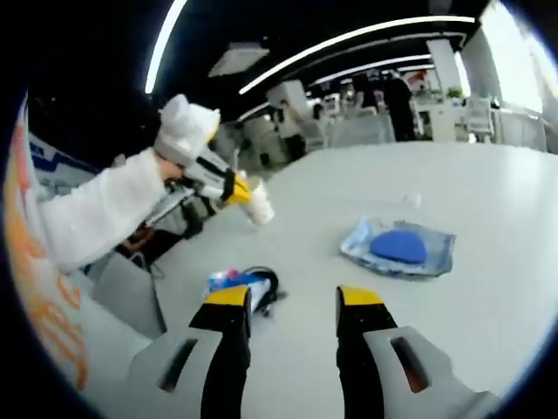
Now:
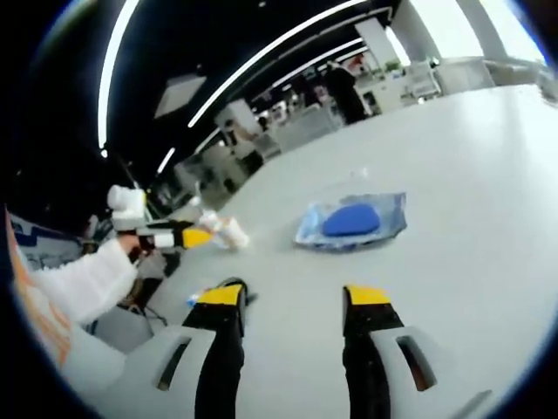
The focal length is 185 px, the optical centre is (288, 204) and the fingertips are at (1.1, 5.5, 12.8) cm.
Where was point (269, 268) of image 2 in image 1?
[306, 269]
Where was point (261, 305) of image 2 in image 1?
[291, 304]
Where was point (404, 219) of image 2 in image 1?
[451, 262]
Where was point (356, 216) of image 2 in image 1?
[405, 243]
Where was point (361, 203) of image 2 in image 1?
[411, 232]
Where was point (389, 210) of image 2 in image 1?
[437, 248]
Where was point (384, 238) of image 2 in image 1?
[428, 275]
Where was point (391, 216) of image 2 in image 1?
[438, 255]
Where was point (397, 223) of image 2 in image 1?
[443, 264]
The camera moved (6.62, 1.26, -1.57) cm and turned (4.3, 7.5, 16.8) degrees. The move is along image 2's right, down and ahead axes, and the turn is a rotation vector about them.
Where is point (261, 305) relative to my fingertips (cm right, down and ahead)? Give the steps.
In image 1: (291, 304)
Lens distortion: too large to triangulate
Depth by eye ≈ 28.0 cm
Right of the camera ≈ -4.7 cm
Down from the camera ≈ 17.2 cm
From the fingertips = (right, down, depth) - fingertips = (-4.7, 17.2, 28.0) - (1.1, 5.5, 12.8) = (-5.8, 11.7, 15.2) cm
Between the fingers? no
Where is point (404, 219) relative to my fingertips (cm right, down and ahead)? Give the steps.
In image 1: (451, 262)
Lens distortion: too large to triangulate
Depth by eye ≈ 21.8 cm
Right of the camera ≈ 16.0 cm
Down from the camera ≈ 2.0 cm
From the fingertips = (right, down, depth) - fingertips = (16.0, 2.0, 21.8) - (1.1, 5.5, 12.8) = (14.9, -3.5, 9.0) cm
Between the fingers? no
